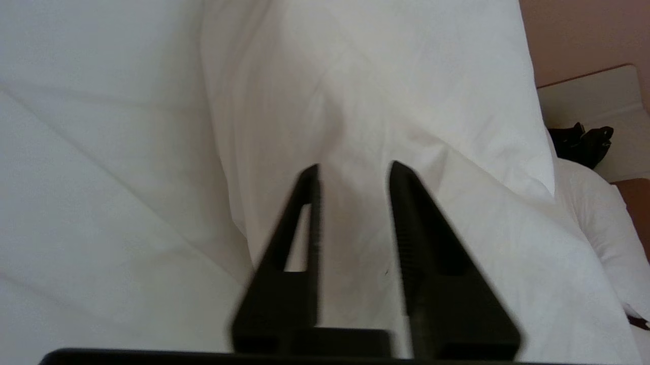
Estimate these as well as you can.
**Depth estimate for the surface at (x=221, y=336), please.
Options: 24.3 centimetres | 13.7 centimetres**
24.3 centimetres

